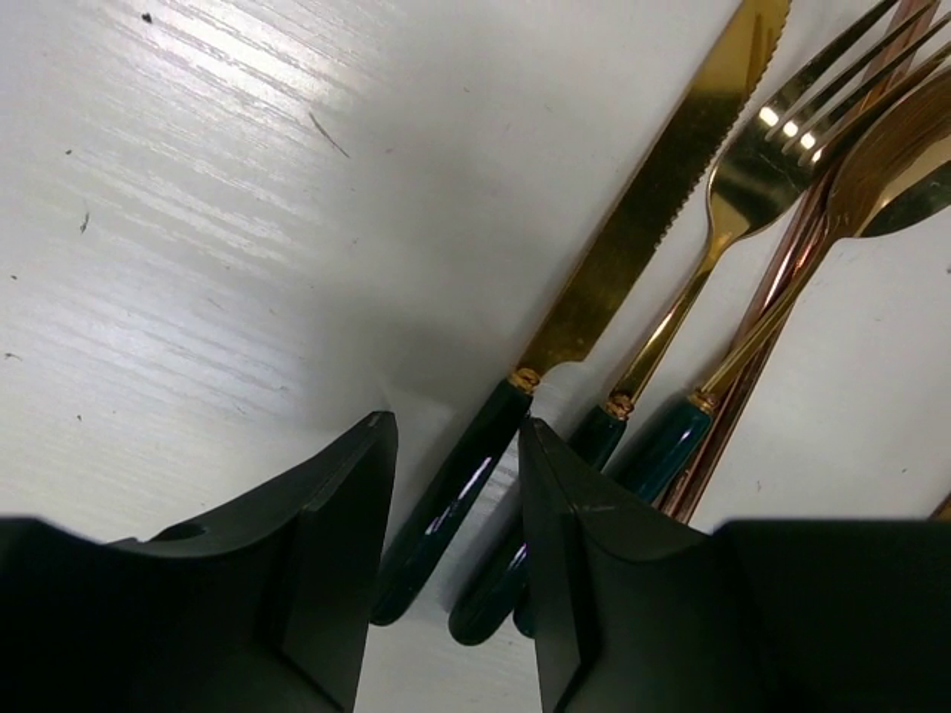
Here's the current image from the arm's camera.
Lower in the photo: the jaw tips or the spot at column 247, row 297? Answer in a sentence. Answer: In the photo, the jaw tips appear lower than the spot at column 247, row 297.
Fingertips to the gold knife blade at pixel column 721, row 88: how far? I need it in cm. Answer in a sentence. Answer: The straight-line distance between the gripper tips and the gold knife blade at pixel column 721, row 88 is 10.2 cm.
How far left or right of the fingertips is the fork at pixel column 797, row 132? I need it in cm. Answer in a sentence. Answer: Laterally, the fork at pixel column 797, row 132 lies away from the gripper tips by 8.2 cm right.
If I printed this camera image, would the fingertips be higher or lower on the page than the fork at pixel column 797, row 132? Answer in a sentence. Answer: In the camera image, the fingertips appear lower than the fork at pixel column 797, row 132.
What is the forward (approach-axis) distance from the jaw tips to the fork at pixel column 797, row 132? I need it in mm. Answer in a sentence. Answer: The along-axis distance from the fingertips to the fork at pixel column 797, row 132 works out to 47 mm.
